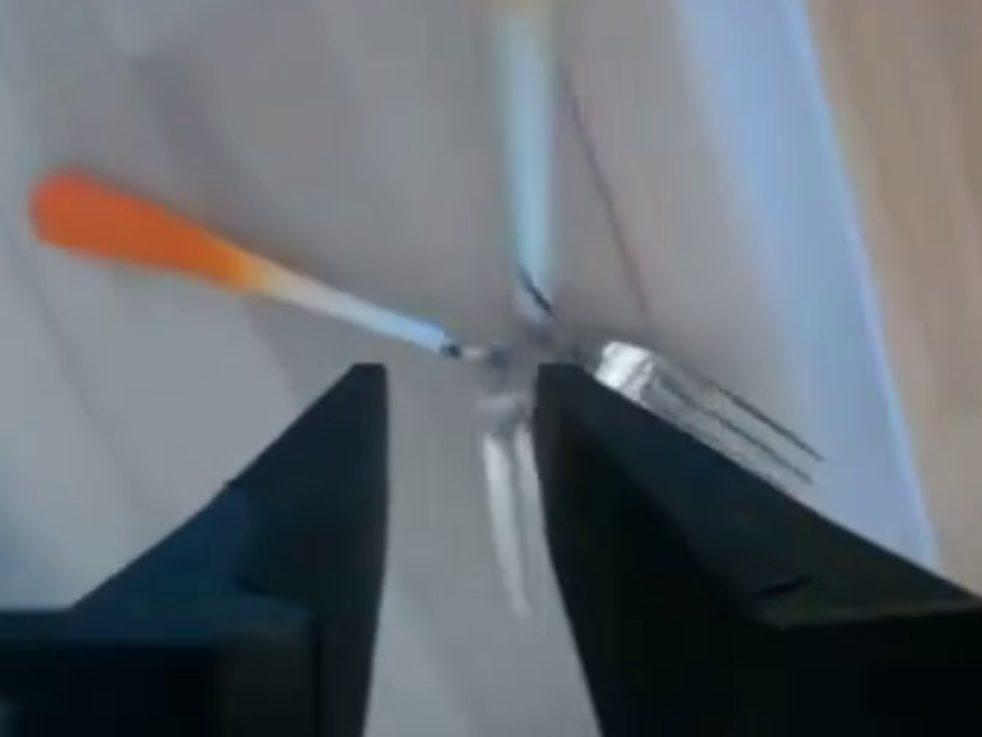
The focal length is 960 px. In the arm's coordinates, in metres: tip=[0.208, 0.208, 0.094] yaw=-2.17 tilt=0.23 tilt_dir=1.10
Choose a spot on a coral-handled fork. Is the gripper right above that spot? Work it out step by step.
Coral-handled fork: pixel (504, 80)
Where the gripper would land: (551, 169)
Gap right in the image ≈ -0.010 m
Gap up in the image ≈ 0.018 m
Image right, in the arm's axes = (cos(yaw), sin(yaw)) = (cos(-2.17), sin(-2.17)) = (-0.564, -0.826)
Image up, in the arm's axes = (-sin(yaw), cos(yaw)) = (0.826, -0.564)
Move = gap right · image right + gap up · image up = -0.010 · (-0.564, -0.826) + 0.018 · (0.826, -0.564) = (0.021, -0.002) m
Goal = tip + move = (0.208, 0.208) + (0.021, -0.002) = (0.229, 0.206) m
Distance to move = √(0.021² + (-0.002)²) = 0.021 m
Lined up (within 0.02 m)? 0.021 ≥ 0.02, so no
